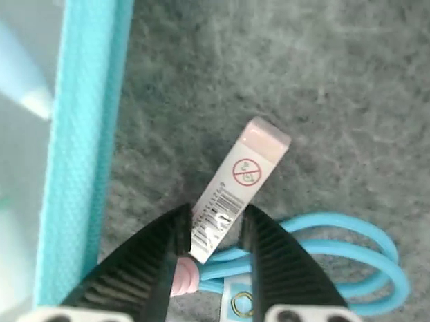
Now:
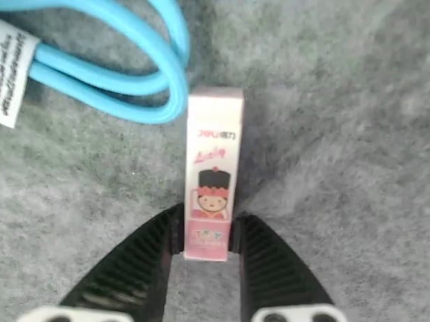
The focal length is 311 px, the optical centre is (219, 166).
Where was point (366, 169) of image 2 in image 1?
out of view
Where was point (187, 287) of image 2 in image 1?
out of view
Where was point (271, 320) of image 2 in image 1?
on the gripper
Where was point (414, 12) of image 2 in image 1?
out of view
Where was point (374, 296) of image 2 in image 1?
out of view
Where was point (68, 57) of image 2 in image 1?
hidden
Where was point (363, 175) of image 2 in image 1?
out of view
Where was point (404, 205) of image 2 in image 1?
out of view
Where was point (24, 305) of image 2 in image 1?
out of view
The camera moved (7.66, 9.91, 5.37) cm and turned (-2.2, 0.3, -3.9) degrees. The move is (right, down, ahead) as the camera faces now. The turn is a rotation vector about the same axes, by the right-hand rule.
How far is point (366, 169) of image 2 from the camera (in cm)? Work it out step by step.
Same point in image 1: out of view, so can't triangulate
Depth by eye ≈ 11.0 cm
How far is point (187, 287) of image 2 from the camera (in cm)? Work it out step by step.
Same point in image 1: out of view, so can't triangulate
Depth by eye ≈ 13.9 cm
